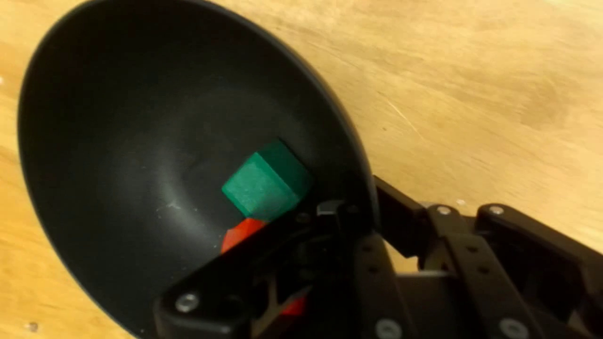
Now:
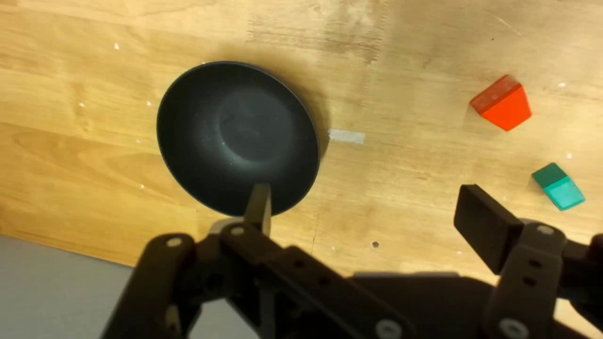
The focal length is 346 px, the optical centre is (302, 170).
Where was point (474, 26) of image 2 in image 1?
[364, 108]
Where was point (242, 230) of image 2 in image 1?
on the gripper
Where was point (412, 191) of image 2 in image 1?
hidden
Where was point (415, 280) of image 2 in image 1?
on the gripper
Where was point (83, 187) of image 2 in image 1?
out of view
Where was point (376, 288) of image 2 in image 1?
on the gripper
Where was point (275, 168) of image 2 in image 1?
hidden
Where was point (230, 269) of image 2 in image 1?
on the gripper
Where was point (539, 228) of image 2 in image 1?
on the gripper
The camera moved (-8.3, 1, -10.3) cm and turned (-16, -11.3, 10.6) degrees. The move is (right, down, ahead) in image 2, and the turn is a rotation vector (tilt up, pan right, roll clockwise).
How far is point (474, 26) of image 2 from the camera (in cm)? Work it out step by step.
Same point in image 1: (364, 108)
Lens distortion: small
With the camera's turn undone = (364, 108) rotated by (16, 11.3, -10.6) degrees = (424, -26)
Shift in y = -26 − 26 = -52 px
Pixels from centre = -26 − 170 = -196 px
Depth = (focal length × move down − pixels from centre × move ahead) ÷ shift = (346 × 1 − (-196) × (-10.3)) ÷ (-52) = (346 − 2018.8) ÷ (-52) = -1672.8 ÷ (-52) = 32.2 cm
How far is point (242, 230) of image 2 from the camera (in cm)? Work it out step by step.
Same point in image 1: it moves with the camera, so can't triangulate
Depth by eye ≈ 11.4 cm
